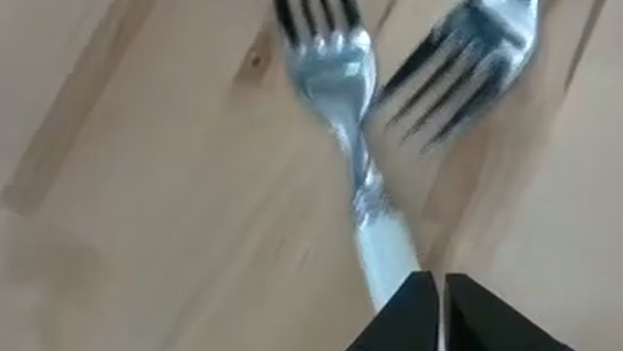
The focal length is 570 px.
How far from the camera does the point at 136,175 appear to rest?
165 mm

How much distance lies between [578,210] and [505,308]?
7.7 cm

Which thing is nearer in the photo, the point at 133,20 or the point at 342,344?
the point at 342,344

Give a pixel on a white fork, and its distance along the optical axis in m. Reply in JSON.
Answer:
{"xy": [348, 140], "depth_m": 0.158}

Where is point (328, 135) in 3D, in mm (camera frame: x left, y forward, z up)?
(-5, 159, 11)

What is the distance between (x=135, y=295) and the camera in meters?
0.158

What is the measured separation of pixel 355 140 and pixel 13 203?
9.6cm

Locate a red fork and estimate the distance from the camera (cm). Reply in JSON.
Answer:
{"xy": [480, 44], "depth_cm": 15.6}

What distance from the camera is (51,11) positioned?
17.8 cm

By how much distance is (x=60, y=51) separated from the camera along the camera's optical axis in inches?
6.89

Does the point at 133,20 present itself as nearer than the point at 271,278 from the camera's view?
No

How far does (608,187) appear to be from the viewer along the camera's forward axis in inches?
5.74

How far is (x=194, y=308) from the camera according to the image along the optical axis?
15.5 cm

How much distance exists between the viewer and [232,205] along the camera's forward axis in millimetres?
159

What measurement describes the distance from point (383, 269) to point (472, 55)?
6.5cm

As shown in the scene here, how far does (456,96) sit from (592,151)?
0.041 m

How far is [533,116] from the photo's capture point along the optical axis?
153mm

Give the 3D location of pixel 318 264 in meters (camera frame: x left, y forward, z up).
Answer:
(-0.002, 0.153, -0.024)
